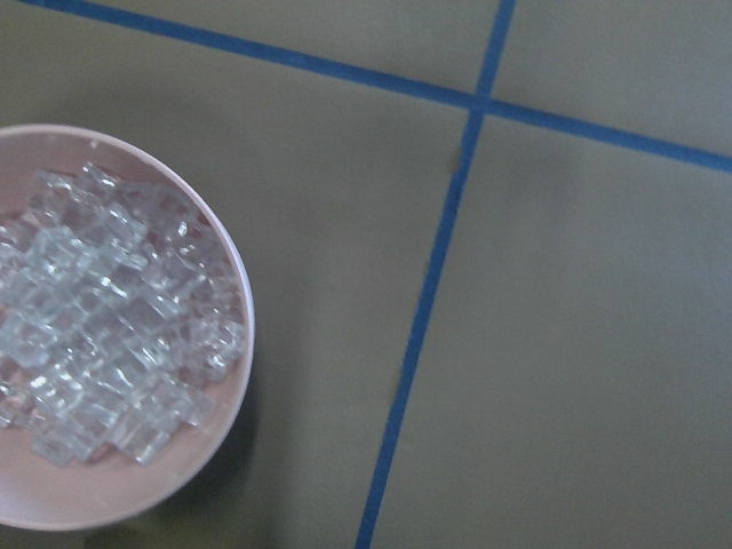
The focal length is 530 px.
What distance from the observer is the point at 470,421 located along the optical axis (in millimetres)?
356

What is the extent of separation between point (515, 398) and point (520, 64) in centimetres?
21.8

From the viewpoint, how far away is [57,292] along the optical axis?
29.4cm

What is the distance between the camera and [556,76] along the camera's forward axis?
0.339m

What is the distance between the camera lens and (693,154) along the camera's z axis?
34.2cm

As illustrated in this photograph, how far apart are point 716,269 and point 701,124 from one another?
95 millimetres

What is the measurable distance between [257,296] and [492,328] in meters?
0.157

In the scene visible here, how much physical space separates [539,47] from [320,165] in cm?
15.9

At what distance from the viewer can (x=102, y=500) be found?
0.284m

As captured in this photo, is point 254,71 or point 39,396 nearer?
point 39,396

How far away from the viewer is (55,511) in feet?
0.906

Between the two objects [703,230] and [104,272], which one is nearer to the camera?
[104,272]

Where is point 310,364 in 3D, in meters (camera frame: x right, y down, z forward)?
(-0.038, 0.061, 0.354)

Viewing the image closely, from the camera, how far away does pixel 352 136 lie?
34.3 centimetres

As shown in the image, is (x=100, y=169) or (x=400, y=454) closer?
(x=100, y=169)

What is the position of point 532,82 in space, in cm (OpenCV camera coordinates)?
(10.6, -12.2, 33.9)

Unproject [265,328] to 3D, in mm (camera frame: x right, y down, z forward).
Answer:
(-68, 37, 352)

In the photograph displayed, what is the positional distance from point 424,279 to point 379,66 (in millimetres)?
140

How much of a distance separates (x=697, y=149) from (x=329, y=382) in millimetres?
284

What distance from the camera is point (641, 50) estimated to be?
33.7 centimetres

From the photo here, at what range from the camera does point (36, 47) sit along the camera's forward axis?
34.1 centimetres
